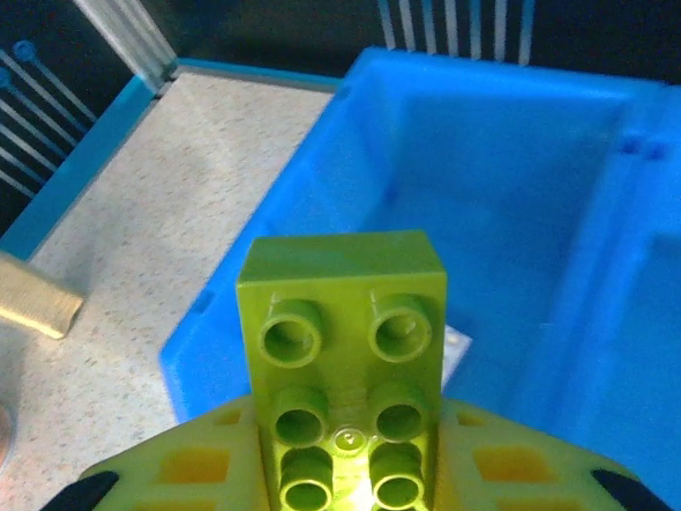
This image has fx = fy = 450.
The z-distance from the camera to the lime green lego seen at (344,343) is 7.2 centimeters.
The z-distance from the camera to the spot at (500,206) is 30.1 centimeters.
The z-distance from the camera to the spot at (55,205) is 47.0 centimeters.
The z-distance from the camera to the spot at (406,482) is 8.1 centimeters.
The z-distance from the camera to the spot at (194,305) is 20.9 centimeters.
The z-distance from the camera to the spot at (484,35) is 32.9 centimeters.
